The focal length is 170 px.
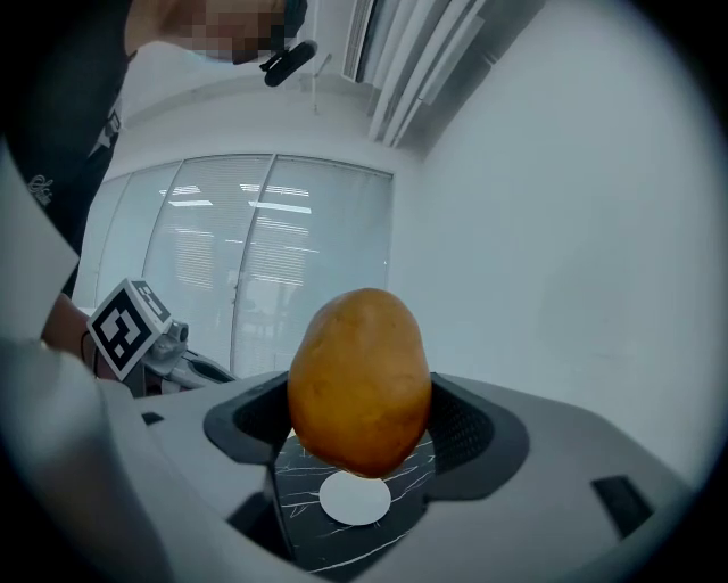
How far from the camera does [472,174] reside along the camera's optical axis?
2.620ft

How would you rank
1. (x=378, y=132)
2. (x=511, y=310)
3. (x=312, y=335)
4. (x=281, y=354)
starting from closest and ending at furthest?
(x=312, y=335), (x=511, y=310), (x=281, y=354), (x=378, y=132)

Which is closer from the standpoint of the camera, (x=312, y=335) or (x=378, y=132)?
(x=312, y=335)

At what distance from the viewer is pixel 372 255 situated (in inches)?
52.03

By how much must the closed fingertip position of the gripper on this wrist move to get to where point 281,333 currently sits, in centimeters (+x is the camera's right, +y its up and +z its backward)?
(-57.5, -25.5, -102.7)

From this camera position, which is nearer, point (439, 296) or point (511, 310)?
point (511, 310)

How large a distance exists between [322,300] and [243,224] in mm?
862

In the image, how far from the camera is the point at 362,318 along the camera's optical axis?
0.268ft

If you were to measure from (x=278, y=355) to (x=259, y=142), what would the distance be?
6.103 feet

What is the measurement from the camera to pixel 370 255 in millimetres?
1318

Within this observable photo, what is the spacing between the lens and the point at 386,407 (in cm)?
6.7

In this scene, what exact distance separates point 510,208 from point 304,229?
4.194 feet

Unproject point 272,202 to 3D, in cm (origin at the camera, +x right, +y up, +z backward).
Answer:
(-73.2, 70.5, -120.0)

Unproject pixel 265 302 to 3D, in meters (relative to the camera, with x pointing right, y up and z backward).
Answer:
(-0.702, -0.091, -1.132)

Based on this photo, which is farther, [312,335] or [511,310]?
[511,310]

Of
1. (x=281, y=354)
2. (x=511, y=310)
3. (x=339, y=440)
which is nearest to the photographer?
(x=339, y=440)

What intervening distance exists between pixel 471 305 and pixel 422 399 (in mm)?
841

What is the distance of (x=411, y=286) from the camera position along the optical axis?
131.8cm

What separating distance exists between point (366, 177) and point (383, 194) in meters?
0.225

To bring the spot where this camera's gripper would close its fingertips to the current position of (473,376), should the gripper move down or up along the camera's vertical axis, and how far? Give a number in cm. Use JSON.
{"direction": "down", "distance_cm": 33.5}

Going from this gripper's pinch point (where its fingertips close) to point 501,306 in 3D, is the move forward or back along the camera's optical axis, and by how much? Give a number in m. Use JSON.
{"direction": "forward", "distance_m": 0.484}

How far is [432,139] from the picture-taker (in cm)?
127.6

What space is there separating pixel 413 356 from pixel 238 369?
4.730ft

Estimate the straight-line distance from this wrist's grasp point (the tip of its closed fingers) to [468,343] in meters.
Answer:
0.829

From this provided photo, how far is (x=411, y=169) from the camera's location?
4.748 feet

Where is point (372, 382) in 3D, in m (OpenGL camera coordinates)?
(0.004, -0.040, -0.069)

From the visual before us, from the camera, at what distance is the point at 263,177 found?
1.185m
